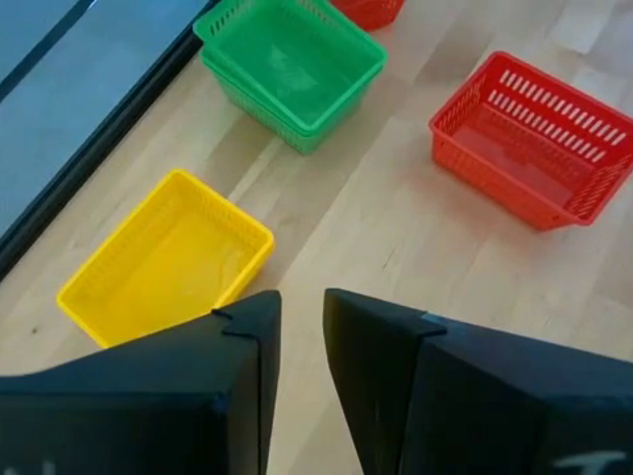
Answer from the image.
width check, the red basket at pixel [533, 140] vs 27 cm: is it wider
Write 1 for yes and 0 for no.
0
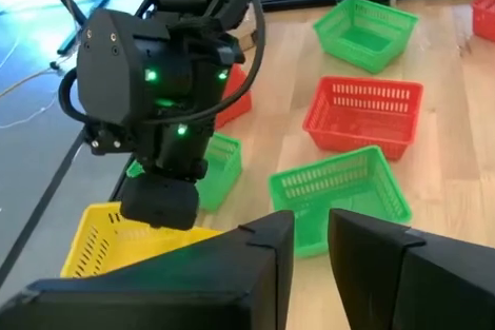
width check, the green basket at pixel [364, 30] vs 10 cm: is it wider
Write 1 for yes and 0 for no.
1
